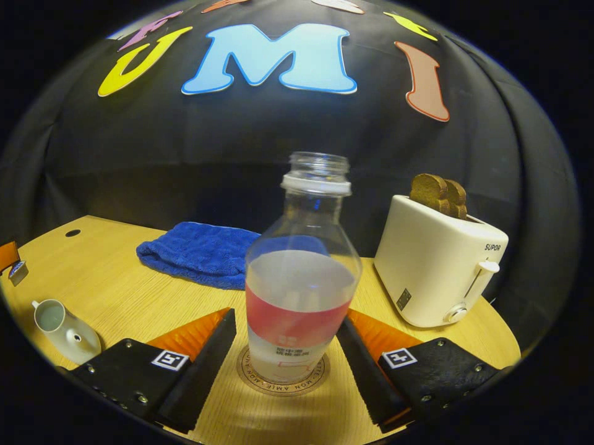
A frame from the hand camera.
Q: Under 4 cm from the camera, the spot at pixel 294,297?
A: No.
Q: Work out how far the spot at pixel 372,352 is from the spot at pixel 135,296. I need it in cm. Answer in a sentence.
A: Going straight from the spot at pixel 372,352 to the spot at pixel 135,296 covers 26.4 cm.
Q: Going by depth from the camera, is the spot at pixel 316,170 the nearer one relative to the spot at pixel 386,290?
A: Yes.
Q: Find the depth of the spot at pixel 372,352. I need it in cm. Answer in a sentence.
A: Seen from the camera, the spot at pixel 372,352 lies at a depth of 7.6 cm.
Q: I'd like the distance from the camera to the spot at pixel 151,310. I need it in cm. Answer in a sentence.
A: The spot at pixel 151,310 has a depth from the camera of 16.0 cm.
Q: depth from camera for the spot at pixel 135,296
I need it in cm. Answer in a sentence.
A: The distance between the lens and the spot at pixel 135,296 is 17.0 cm.
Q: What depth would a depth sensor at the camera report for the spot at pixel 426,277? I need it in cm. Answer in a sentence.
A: The range from the camera to the spot at pixel 426,277 is 17.2 cm.
